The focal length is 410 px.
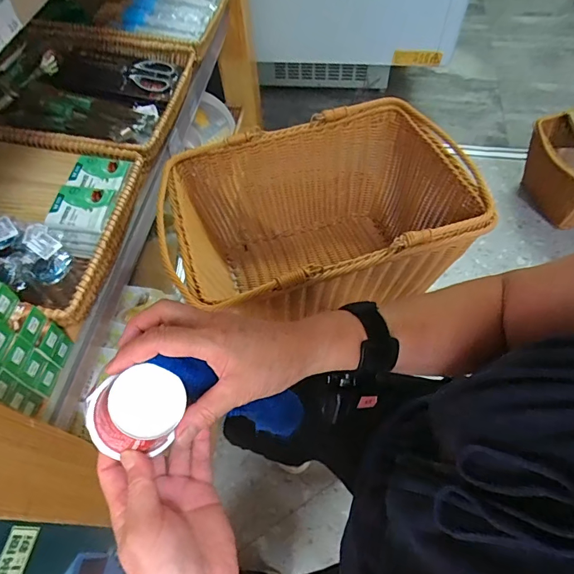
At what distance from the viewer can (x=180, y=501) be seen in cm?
29.9

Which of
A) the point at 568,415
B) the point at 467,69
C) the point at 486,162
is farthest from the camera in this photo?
the point at 467,69

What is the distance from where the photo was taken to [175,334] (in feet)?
0.94

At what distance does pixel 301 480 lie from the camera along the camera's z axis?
1.03 m

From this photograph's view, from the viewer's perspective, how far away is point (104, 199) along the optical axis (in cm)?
67.5

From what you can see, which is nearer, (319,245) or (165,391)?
(165,391)

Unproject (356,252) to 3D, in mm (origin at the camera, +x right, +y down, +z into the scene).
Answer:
(153, -75, 896)

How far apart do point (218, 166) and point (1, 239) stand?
368 mm

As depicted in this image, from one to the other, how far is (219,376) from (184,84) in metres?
0.82

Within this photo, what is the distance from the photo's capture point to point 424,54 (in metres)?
1.51

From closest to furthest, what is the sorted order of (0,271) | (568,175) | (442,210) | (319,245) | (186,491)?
(186,491) < (0,271) < (442,210) < (319,245) < (568,175)

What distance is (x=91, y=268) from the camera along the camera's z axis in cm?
60.6

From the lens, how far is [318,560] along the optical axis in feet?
3.12

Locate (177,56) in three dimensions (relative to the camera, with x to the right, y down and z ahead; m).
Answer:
(-0.263, -0.553, 0.987)

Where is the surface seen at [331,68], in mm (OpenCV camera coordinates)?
(220, -1072, 2018)

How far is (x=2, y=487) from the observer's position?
1.444ft

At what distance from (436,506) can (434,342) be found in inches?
5.57

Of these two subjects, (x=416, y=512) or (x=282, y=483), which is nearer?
(x=416, y=512)

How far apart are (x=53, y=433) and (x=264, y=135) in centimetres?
57.5

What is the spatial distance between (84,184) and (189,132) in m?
0.68

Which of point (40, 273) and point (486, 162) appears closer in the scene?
point (40, 273)

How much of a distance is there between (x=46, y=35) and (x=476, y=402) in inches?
47.02

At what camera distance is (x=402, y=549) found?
0.874ft
